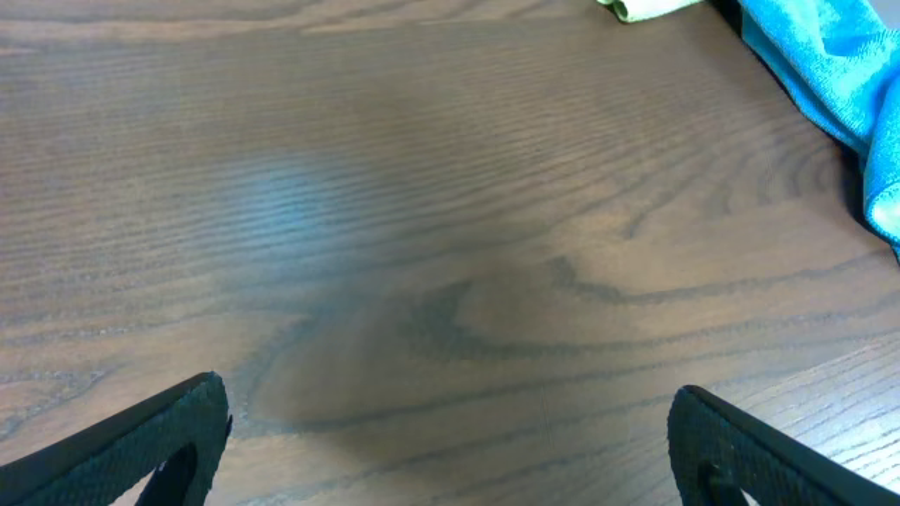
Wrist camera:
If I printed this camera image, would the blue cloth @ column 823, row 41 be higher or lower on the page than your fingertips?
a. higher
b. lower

a

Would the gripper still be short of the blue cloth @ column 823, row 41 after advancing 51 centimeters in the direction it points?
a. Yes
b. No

b

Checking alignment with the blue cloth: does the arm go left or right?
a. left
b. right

b

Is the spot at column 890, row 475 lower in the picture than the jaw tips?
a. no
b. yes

b

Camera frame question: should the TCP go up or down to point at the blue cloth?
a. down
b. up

b

